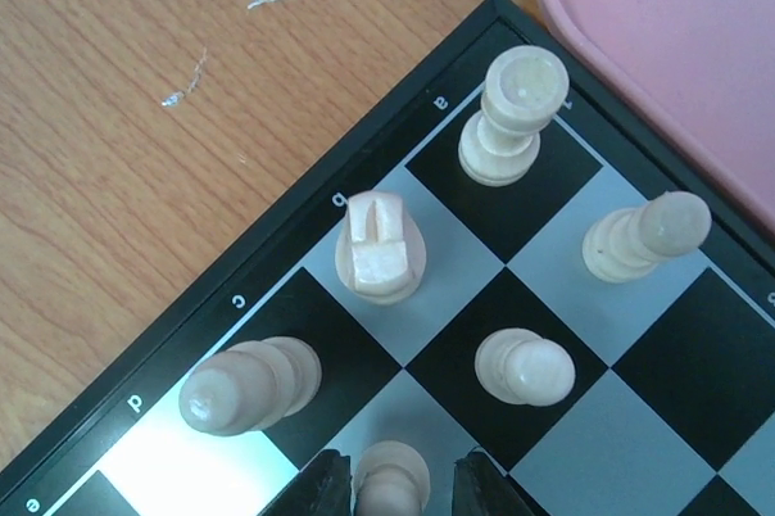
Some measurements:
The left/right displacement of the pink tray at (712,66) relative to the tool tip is 7.7 centimeters right.
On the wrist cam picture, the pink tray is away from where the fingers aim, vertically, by 7.1 centimeters up.
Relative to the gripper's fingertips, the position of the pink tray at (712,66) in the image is higher.
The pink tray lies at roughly 12.7 centimeters from the camera.
